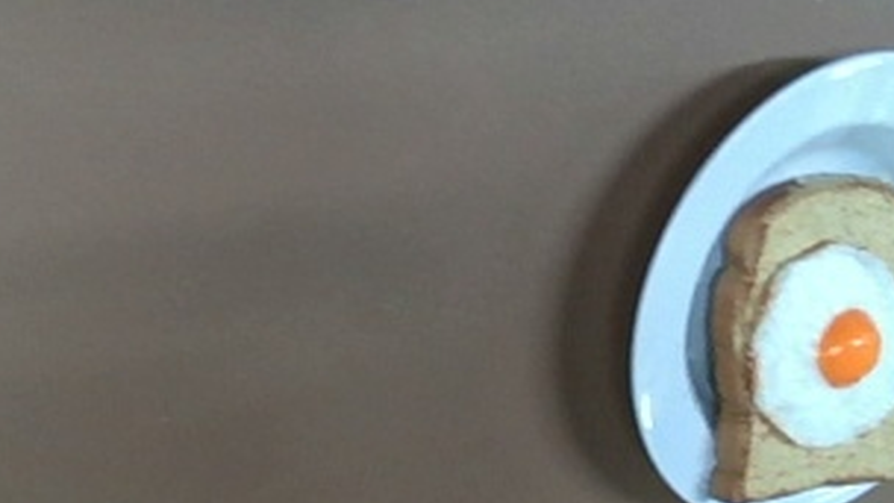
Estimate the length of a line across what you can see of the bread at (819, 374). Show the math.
True size ≈ 13.7 cm
Opposite edges: (819, 177), (819, 486)
Size in pixels = 486 - 177 = 309 px
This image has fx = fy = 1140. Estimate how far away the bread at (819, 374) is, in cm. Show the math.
Depth = focal length · true size / size in pixels = 1140 · 13.7 / 309 = 50.5 cm
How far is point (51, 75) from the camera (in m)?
0.370
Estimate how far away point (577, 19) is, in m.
0.439
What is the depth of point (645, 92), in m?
0.463
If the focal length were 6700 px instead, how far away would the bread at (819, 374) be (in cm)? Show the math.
Depth = focal length · true size / size in pixels = 6700 · 13.7 / 309 = 297.1 cm
